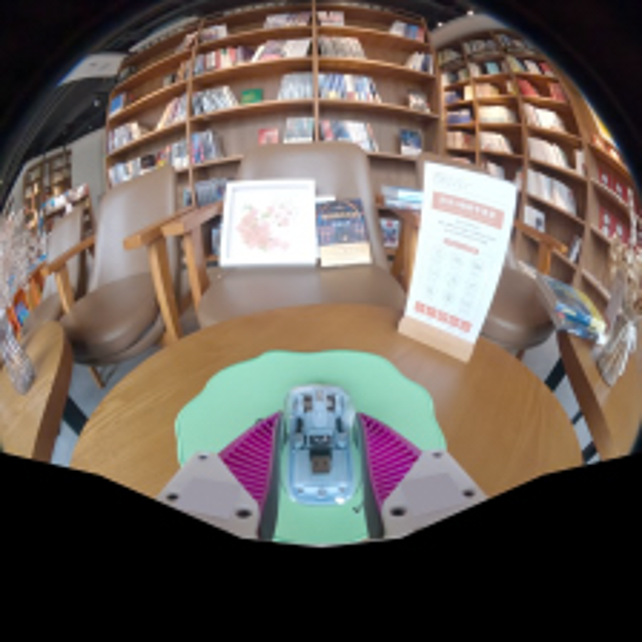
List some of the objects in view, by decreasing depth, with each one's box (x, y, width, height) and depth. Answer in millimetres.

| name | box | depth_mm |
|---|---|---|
| stacked magazine | [321, 120, 57, 32] | 1290 |
| stacked magazine | [284, 118, 31, 25] | 1285 |
| stacked magazine | [192, 132, 32, 31] | 1275 |
| brown leather chair | [186, 143, 218, 184] | 759 |
| white framed picture | [221, 181, 97, 86] | 739 |
| brown leather chair | [416, 152, 149, 203] | 504 |
| green placemat | [175, 350, 272, 195] | 237 |
| white menu sign | [404, 163, 112, 187] | 215 |

